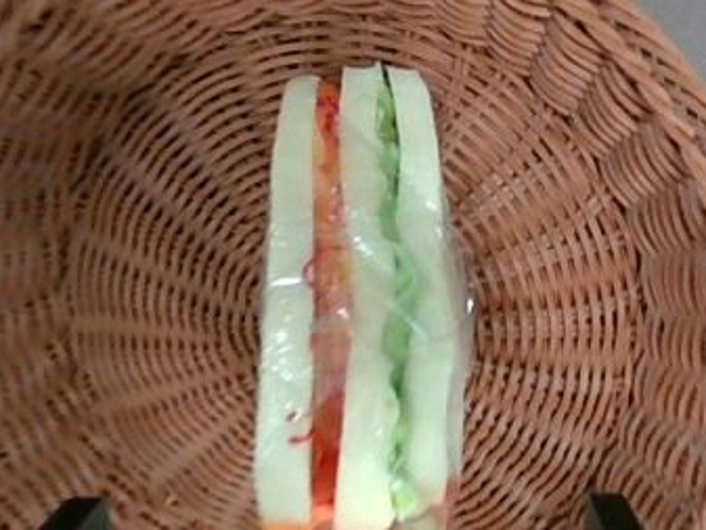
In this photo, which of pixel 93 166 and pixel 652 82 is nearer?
pixel 652 82

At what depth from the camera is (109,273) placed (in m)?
0.32

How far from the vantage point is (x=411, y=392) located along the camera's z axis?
19.6 cm

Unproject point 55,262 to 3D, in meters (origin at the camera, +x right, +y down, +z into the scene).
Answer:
(-0.111, -0.001, 0.323)

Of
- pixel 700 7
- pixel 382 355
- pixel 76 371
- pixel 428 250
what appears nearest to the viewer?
pixel 382 355

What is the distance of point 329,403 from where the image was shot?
0.19 metres

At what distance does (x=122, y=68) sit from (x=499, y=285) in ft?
0.49

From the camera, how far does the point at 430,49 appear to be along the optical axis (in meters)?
0.27

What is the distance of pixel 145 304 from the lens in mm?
318

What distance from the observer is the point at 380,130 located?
23.9cm

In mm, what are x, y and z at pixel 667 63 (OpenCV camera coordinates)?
(87, -56, 214)

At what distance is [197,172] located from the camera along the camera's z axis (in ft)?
0.98

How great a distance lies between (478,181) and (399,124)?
0.141ft

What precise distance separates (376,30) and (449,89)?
3.1cm

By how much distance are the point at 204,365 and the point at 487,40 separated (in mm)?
159

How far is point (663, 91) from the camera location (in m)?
0.21

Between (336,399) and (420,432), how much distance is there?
0.069 feet

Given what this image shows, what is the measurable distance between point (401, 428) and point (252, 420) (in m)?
0.13

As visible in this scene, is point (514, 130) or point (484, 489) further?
point (484, 489)

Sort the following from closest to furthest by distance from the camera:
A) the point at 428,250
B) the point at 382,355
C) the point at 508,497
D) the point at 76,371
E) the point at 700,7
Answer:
the point at 382,355
the point at 428,250
the point at 700,7
the point at 508,497
the point at 76,371

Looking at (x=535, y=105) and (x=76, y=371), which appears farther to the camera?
(x=76, y=371)

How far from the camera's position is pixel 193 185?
0.30 metres

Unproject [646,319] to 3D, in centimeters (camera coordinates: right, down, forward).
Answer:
(10.1, 1.9, 27.0)
